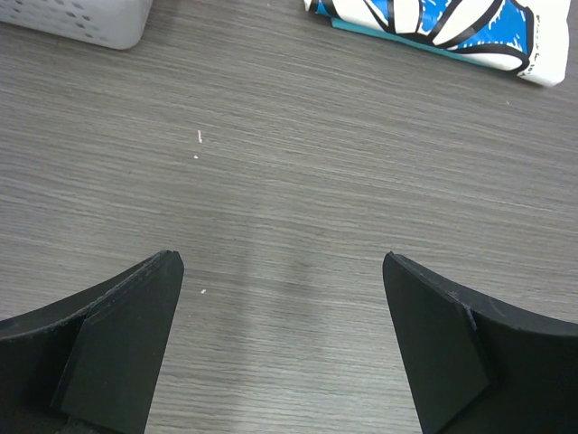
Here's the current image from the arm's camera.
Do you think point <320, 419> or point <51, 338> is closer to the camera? I'd say point <51, 338>.
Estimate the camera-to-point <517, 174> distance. I'd say 12.6 inches.
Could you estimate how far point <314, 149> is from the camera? Around 11.4 inches.
